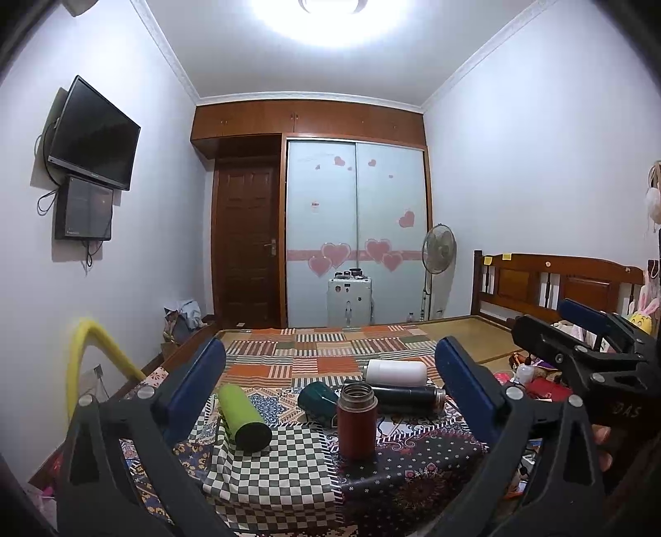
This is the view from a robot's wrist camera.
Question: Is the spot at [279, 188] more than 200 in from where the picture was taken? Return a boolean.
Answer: false

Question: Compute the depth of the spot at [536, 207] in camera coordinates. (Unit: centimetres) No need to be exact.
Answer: Looks like 112 cm.

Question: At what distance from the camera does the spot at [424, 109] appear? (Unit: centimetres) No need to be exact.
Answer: That's 237 cm.

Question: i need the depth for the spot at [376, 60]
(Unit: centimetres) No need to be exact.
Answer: About 165 cm from the camera.

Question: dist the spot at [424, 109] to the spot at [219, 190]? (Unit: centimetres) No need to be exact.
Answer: They're about 262 cm apart.

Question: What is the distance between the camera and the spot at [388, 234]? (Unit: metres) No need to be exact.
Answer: Approximately 2.49 m.

